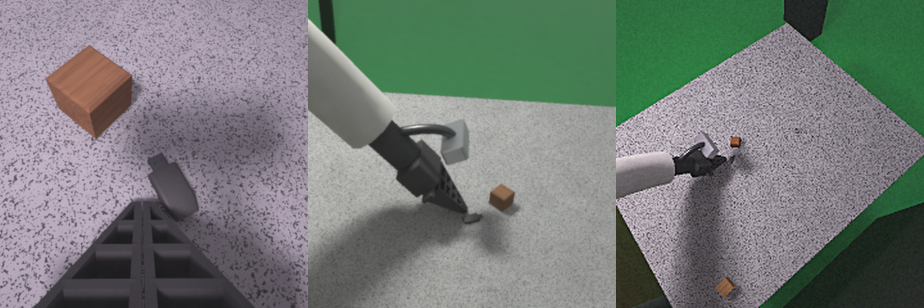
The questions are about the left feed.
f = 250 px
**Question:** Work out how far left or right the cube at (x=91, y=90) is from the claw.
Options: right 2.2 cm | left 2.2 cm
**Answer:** left 2.2 cm

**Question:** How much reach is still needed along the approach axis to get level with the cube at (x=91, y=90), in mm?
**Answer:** 14 mm

